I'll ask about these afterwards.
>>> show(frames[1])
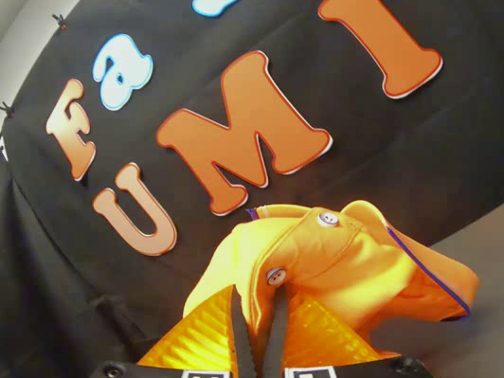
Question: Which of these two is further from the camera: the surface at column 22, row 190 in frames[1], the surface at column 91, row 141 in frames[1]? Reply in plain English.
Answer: It's the surface at column 22, row 190 in frames[1].

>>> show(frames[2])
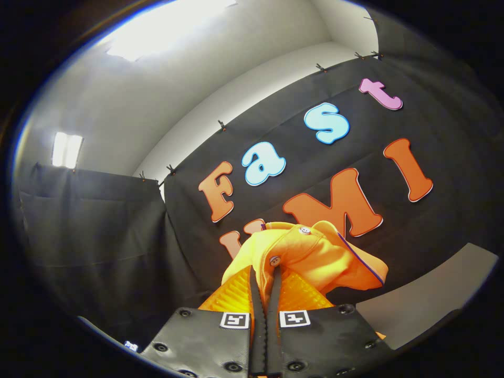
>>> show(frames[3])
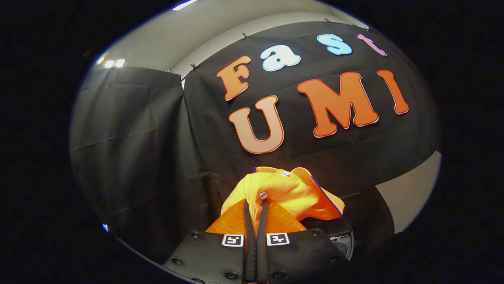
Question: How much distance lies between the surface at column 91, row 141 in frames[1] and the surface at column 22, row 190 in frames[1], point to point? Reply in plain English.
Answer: The distance is about 0.558 m.

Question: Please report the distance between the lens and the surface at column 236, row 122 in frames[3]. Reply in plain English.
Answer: About 0.761 m from the camera.

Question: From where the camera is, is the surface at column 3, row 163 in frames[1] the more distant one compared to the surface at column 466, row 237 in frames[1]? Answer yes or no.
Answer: Yes

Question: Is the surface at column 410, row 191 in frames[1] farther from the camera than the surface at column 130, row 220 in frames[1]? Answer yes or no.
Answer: No

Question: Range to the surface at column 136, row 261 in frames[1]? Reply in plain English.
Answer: 0.973 m from the camera.

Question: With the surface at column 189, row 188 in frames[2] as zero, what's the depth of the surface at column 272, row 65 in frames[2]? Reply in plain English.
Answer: It's 0.508 m farther away.

